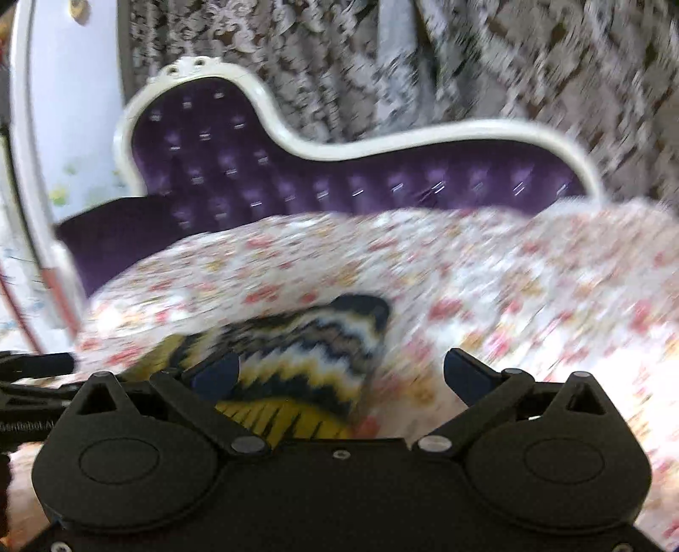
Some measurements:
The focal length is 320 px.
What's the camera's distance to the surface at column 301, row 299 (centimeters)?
about 44.8 centimeters

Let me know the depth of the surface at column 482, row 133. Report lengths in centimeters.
about 61.9 centimeters

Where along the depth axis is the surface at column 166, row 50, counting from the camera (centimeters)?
about 70.3 centimeters

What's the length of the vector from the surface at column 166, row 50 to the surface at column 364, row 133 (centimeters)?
about 73.2 centimeters

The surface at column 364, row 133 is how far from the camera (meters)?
about 0.740 meters

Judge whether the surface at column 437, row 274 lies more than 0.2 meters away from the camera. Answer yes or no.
yes

